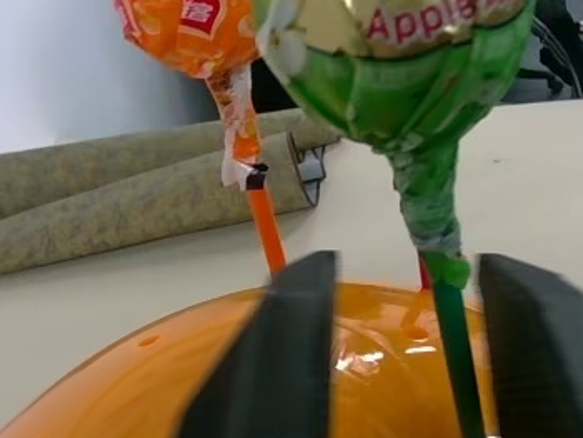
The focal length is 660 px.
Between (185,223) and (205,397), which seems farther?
(185,223)

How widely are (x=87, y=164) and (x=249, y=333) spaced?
0.670m

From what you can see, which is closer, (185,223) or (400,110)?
(400,110)

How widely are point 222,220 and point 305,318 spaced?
1.714 feet

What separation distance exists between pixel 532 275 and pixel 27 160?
71.2 centimetres

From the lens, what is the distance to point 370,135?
0.087 metres

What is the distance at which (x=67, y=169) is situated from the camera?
0.710 metres

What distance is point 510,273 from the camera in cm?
8.5

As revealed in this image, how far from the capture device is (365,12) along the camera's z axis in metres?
0.079

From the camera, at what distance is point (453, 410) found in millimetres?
105

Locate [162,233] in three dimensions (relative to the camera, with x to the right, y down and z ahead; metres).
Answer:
(-0.115, 0.014, 0.610)

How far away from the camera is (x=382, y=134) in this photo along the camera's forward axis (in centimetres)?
8.5

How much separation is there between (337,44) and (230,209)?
0.502 meters

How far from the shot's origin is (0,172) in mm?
716

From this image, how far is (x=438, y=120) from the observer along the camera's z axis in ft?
0.274

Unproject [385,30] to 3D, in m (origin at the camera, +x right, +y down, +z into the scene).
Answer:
(0.011, -0.023, 0.079)

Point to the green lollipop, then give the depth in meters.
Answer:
[402, 17], 0.078 meters
